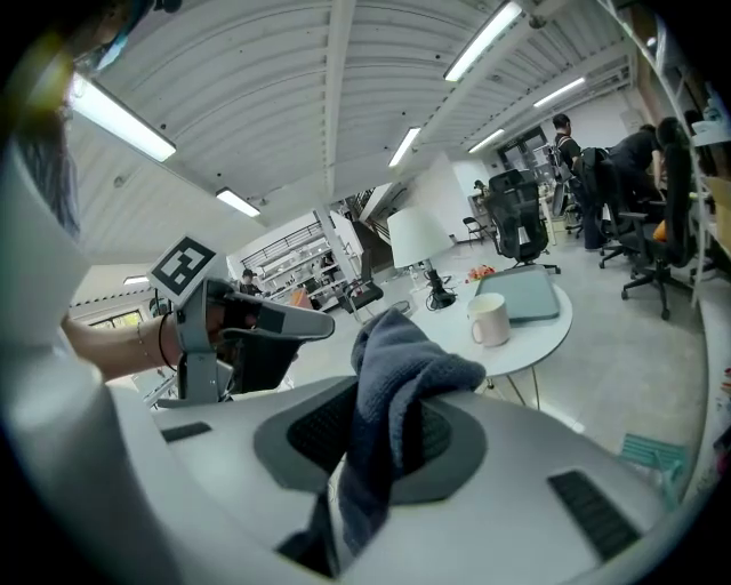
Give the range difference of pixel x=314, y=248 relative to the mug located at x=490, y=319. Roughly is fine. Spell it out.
Three hundred seventy-nine centimetres
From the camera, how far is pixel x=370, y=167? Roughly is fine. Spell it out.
Three hundred forty centimetres
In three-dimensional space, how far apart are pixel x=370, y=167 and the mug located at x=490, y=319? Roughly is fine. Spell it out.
Four hundred twenty-one centimetres
